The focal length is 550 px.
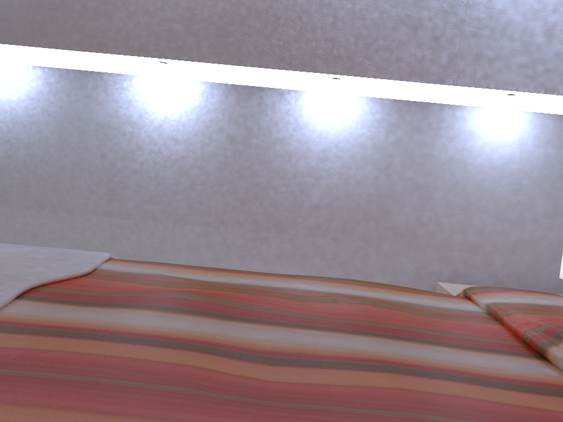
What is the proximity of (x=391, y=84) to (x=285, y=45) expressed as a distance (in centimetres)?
62

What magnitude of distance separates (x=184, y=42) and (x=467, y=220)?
185cm

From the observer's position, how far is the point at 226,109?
10.4 feet

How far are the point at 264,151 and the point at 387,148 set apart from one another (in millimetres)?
697

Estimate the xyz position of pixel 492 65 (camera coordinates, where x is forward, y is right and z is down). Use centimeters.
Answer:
(288, 110, -76)

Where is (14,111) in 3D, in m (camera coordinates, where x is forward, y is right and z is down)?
(3.22, -1.54, -0.58)

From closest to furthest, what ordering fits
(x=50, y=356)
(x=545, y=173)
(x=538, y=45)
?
(x=50, y=356), (x=538, y=45), (x=545, y=173)

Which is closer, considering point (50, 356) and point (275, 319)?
point (50, 356)

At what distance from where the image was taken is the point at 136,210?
3.23m

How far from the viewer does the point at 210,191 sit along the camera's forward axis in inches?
126

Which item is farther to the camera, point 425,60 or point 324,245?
point 324,245

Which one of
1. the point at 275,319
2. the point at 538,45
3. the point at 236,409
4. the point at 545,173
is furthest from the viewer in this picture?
the point at 545,173

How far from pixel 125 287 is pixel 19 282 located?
260mm

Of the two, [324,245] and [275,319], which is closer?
[275,319]

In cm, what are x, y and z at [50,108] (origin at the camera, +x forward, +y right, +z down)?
(321, -133, -59)

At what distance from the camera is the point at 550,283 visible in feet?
10.4

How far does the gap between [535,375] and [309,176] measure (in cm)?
216

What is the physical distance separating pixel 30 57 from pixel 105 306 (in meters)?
2.44

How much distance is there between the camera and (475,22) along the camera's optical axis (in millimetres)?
2865

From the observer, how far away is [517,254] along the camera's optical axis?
3156 millimetres

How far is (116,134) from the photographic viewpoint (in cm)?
320

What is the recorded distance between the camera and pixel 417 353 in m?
1.16

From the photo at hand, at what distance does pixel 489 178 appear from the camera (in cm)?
313
